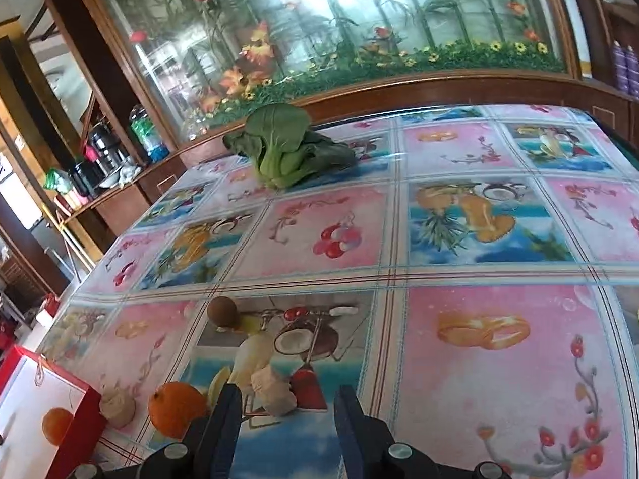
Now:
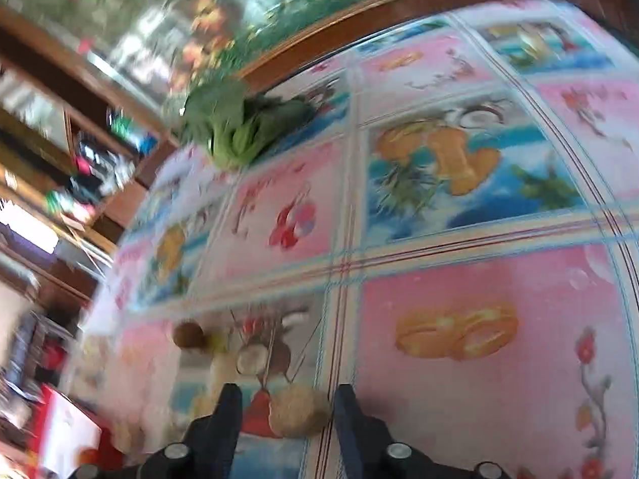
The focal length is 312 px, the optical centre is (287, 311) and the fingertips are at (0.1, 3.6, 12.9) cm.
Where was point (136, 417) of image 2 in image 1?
[132, 388]
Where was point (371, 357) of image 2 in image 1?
[417, 343]
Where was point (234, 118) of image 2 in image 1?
[291, 141]
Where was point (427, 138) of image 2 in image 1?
[458, 199]
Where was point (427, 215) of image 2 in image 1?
[459, 251]
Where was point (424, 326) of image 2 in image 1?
[459, 324]
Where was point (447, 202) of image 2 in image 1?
[474, 245]
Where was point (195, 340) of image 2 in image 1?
[225, 319]
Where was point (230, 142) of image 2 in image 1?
[279, 162]
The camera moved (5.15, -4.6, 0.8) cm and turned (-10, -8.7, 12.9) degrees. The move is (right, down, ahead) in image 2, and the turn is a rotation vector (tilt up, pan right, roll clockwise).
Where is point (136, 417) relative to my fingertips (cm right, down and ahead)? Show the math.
Same point in image 1: (132, 388)
Lens distortion: too large to triangulate
Depth ≈ 22.7 cm
Right of the camera ≈ -12.6 cm
Down from the camera ≈ 8.8 cm
Offset = (right, down, depth) - fingertips = (-12.6, 8.8, 22.7) - (0.1, 3.6, 12.9) = (-12.7, 5.2, 9.8) cm
Would the fingertips close on that exact spot? no
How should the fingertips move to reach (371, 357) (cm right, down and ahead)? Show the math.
Same point in image 1: (417, 343)
Lens distortion: small
With the camera's turn undone = (417, 343) rotated by (10, 8.7, -12.9) degrees = (475, 251)
Disparity in y = 251 - 357 = -106 px
Pixels from centre = 251 - 311 = -60 px
Depth = (focal length × move down - pixels from centre × move ahead) / disparity = (312 × (-4.6) - (-60) × 0.8) / (-106) = (-1435.2 - (-48)) / (-106) = -1387.2 / (-106) = 13.1 cm
Right of the camera = (x - centre x) × depth / focal length = (371 - 287) × 13.1 / 312 = 3.5 cm
Down from the camera = (y - centre y) × depth / focal length = (357 - 311) × 13.1 / 312 = 1.9 cm
Offset = (right, down, depth) - fingertips = (3.5, 1.9, 13.1) - (0.1, 3.6, 12.9) = (3.4, -1.7, 0.2) cm
Would the fingertips close on that exact spot? maybe
